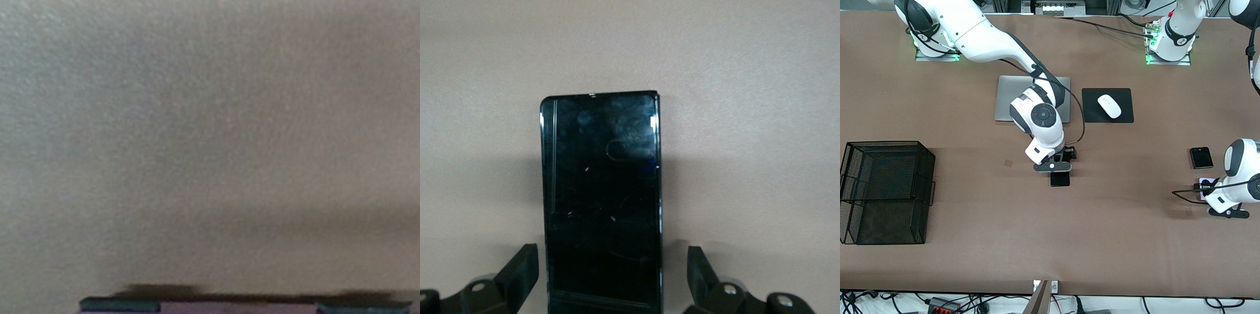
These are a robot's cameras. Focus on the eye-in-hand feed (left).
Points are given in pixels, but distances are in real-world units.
d(point (386, 147), point (13, 26)):
8 cm
depth at point (66, 7):
13 cm
measured depth of point (176, 20):
13 cm
depth at point (177, 229):
14 cm
point (13, 26) observed depth:
13 cm
point (124, 98) z-depth:
13 cm
